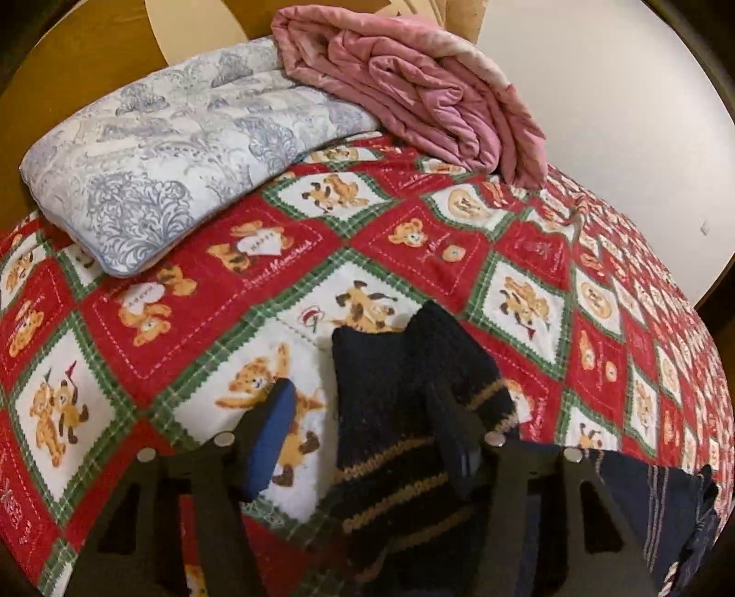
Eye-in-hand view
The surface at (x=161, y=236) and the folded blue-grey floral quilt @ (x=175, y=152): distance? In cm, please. 7.1 cm
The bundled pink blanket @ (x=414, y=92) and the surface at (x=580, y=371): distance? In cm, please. 38.0 cm
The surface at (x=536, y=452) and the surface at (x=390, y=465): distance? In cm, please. 5.7 cm
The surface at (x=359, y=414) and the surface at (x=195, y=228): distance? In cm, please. 16.1 cm
